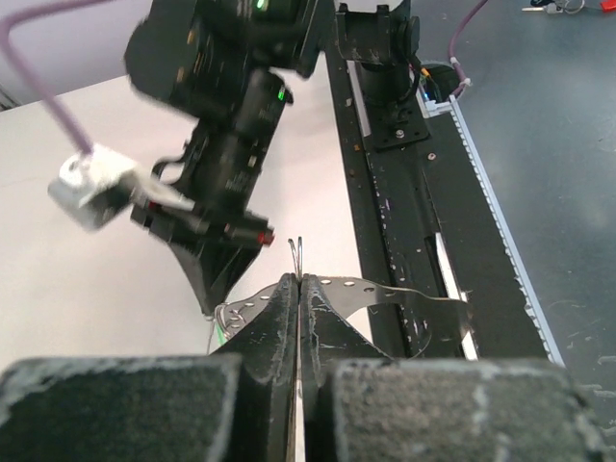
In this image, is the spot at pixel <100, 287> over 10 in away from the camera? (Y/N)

Y.

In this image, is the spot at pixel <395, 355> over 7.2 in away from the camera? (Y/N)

Y.

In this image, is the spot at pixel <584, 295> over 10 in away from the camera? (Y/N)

Y.

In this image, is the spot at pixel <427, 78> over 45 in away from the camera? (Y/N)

N.

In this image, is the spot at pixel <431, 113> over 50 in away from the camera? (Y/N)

N.

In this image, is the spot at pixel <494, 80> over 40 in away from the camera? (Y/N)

N.

